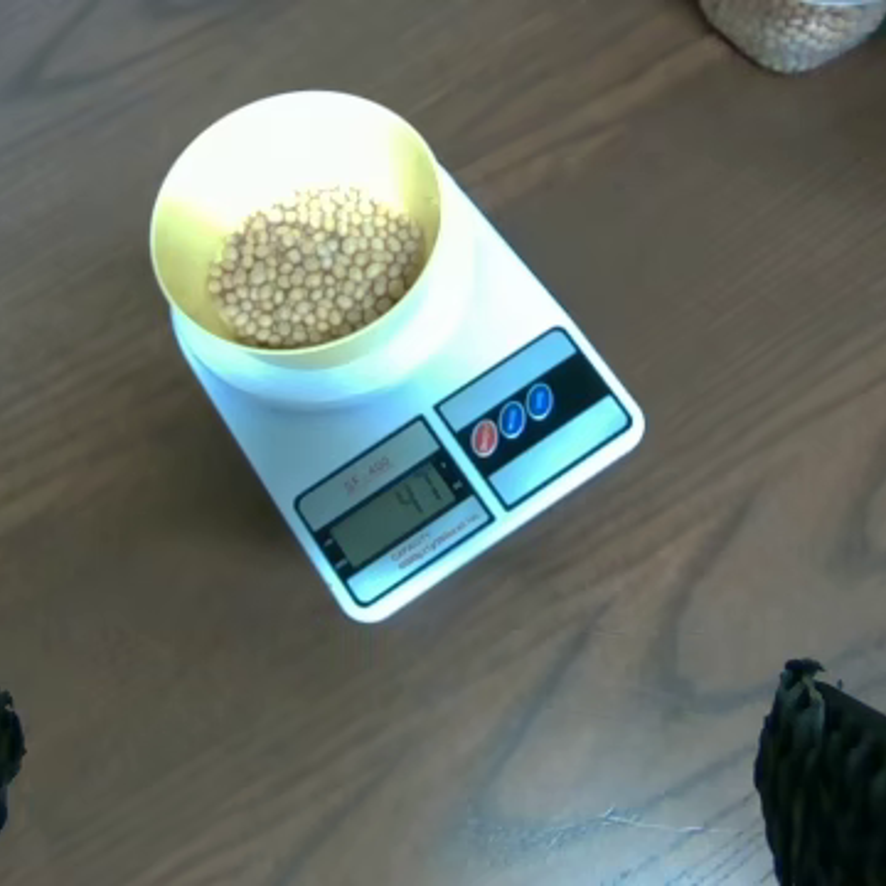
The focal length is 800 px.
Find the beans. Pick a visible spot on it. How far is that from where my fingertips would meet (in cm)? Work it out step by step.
Where the fingertips would meet: pixel (387, 727), depth: about 9.5 cm
Beans: pixel (316, 262), depth: about 34.2 cm
Ahead = object depth - fingertip depth = 34.2 - 9.5 = 24.7 cm
Right of the fingertips: about -3.3 cm
Down from the fingertips: about -11.2 cm
Distance = sqrt(ahead^2 + right^2 + down^2) = sqrt(24.7^2 + (-3.3)^2 + (-11.2)^2) = 27.3 cm
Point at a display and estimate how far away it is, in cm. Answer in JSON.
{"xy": [399, 513], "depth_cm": 33.7}
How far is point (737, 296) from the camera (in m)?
0.37
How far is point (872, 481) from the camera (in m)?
0.34
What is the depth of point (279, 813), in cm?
32.2
